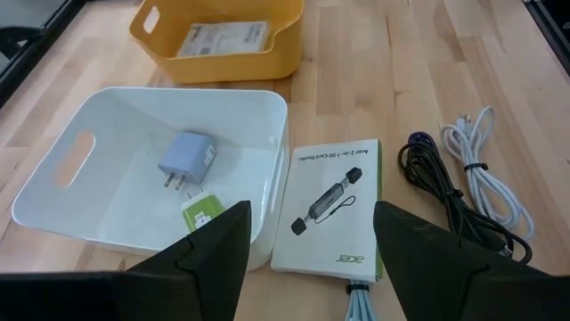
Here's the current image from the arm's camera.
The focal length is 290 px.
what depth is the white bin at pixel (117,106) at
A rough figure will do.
29 cm
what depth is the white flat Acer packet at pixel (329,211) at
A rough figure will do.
24 cm
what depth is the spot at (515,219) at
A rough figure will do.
23 cm
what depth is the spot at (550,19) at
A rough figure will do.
37 cm
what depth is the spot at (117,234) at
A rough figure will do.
28 cm
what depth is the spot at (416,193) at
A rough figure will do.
27 cm
